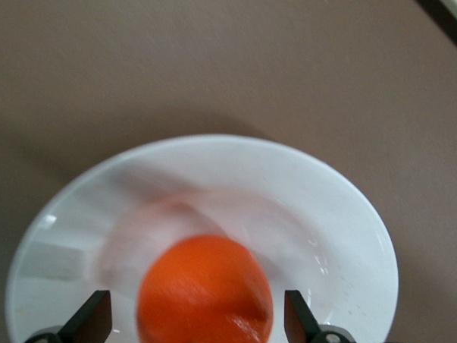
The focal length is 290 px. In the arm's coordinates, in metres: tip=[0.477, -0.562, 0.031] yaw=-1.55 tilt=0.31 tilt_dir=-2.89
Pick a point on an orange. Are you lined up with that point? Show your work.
Orange: at (203, 300)
Going straight down, the gripper lands at: (198, 296)
Offset right in the image ≈ 0.002 m
Offset up in the image ≈ 0.016 m
Image right, in the arm's axes = (cos(yaw), sin(yaw)) = (cos(-1.55), sin(-1.55)) = (0.021, -1.000)
Image up, in the arm's axes = (-sin(yaw), cos(yaw)) = (1.000, 0.021)
Move = offset right × image right + offset up × image up = 0.002 × (0.021, -1.000) + 0.016 × (1.000, 0.021) = (0.016, -0.002) m
Target = tip + move = (0.477, -0.562) + (0.016, -0.002) = (0.493, -0.564) m
Distance to move = √(0.016² + (-0.002)²) = 0.016 m
Lined up (within 0.02 m)? 0.016 < 0.02, so yes
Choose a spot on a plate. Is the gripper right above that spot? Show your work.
Plate: at (276, 189)
Going straight down, the gripper lands at: (198, 296)
Offset right in the image ≈ 0.044 m
Offset up in the image ≈ 0.057 m
Image right, in the arm's axes = (cos(yaw), sin(yaw)) = (cos(-1.55), sin(-1.55)) = (0.021, -1.000)
Image up, in the arm's axes = (-sin(yaw), cos(yaw)) = (1.000, 0.021)
Move = offset right × image right + offset up × image up = 0.044 × (0.021, -1.000) + 0.057 × (1.000, 0.021) = (0.058, -0.043) m
Target = tip + move = (0.477, -0.562) + (0.058, -0.043) = (0.535, -0.605) m
Distance to move = √(0.058² + (-0.043)²) = 0.072 m
Lined up (within 0.02 m)? 0.072 ≥ 0.02, so no
